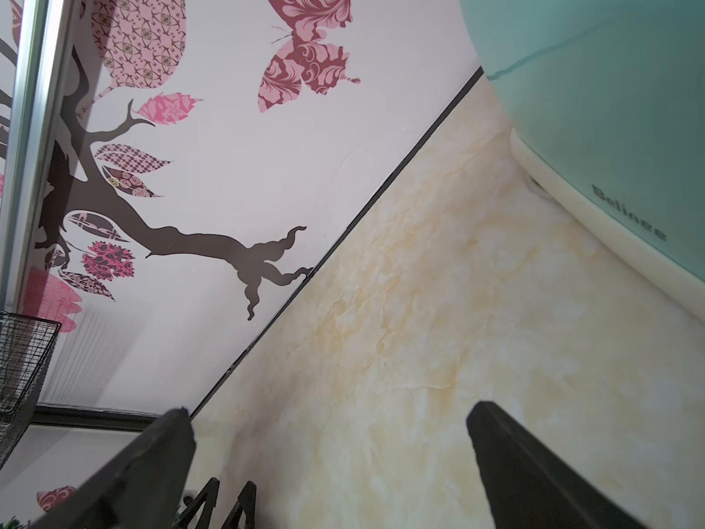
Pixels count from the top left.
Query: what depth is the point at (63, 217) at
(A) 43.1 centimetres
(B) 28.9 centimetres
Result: (A)
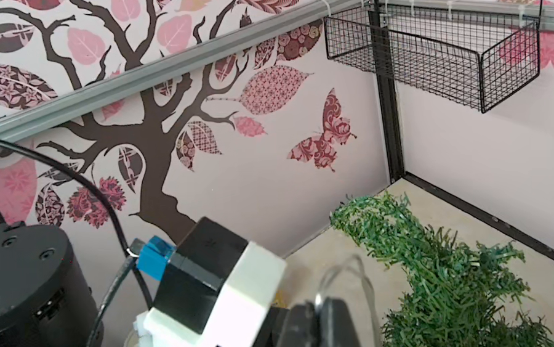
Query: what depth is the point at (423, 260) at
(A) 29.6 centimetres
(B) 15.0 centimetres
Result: (A)
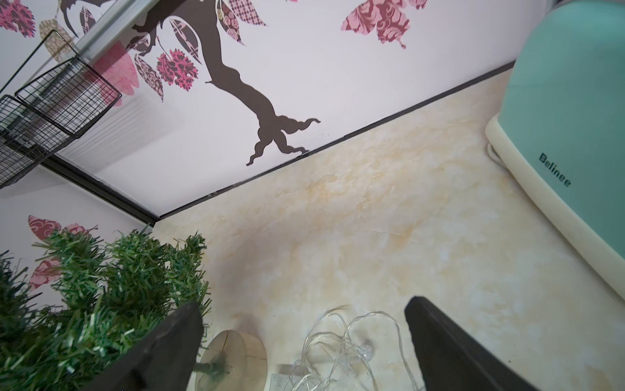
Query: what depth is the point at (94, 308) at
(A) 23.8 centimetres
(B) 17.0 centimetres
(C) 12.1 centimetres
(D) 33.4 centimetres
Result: (B)
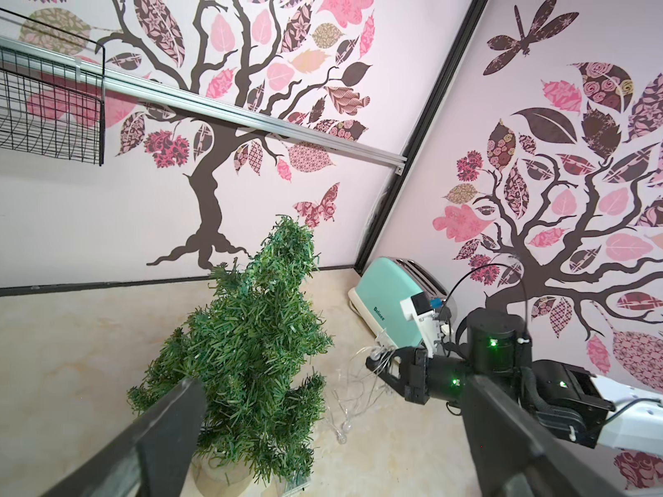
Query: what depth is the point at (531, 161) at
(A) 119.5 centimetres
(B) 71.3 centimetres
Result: (B)
